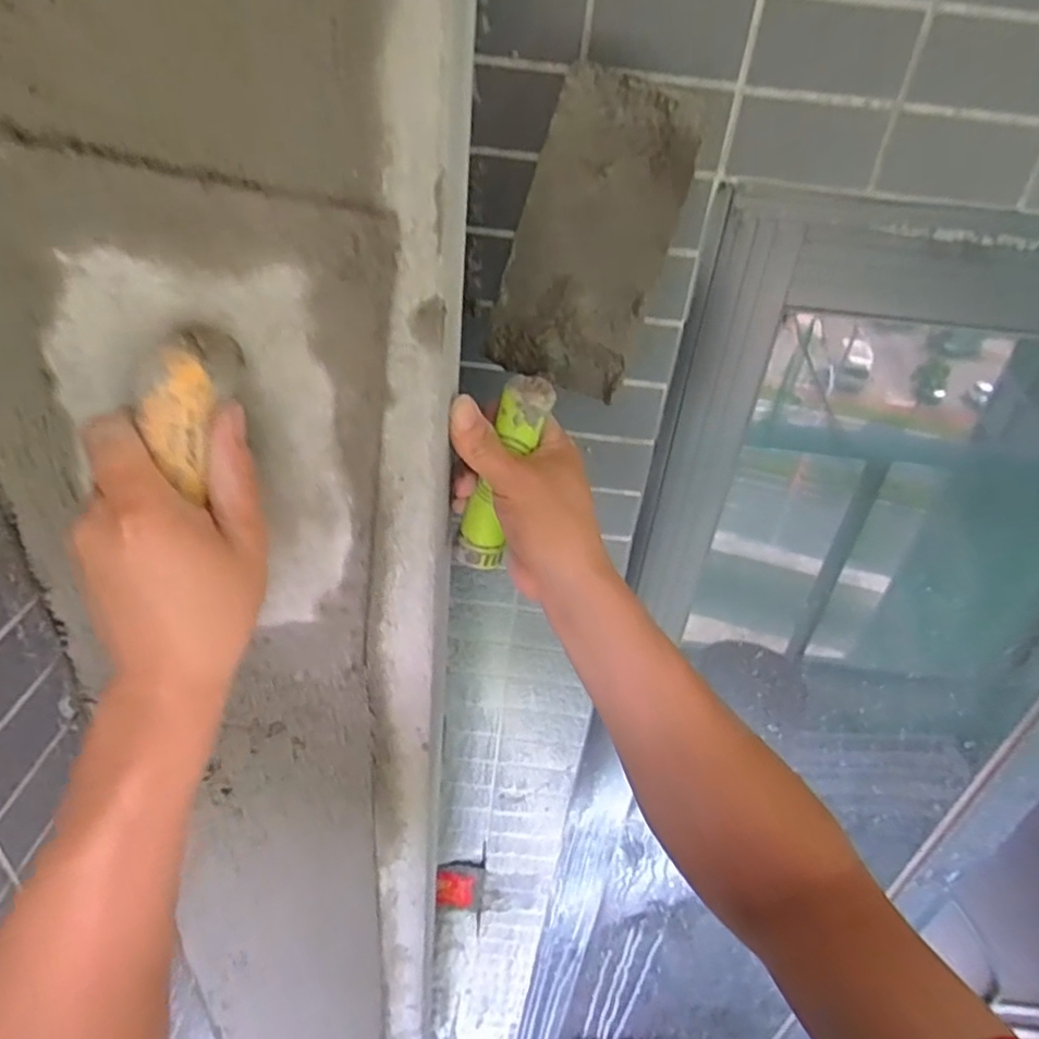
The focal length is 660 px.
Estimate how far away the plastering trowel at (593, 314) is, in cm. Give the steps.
Edges: (643, 78), (488, 566)
Real span ≈ 32.2 cm
Apparent span = √((643 - 488)² + (566 - 78)²) = 512 px
Distance from the camera = focal length × real span / apparent span = 660 × 32.2 / 512 = 41.5 cm
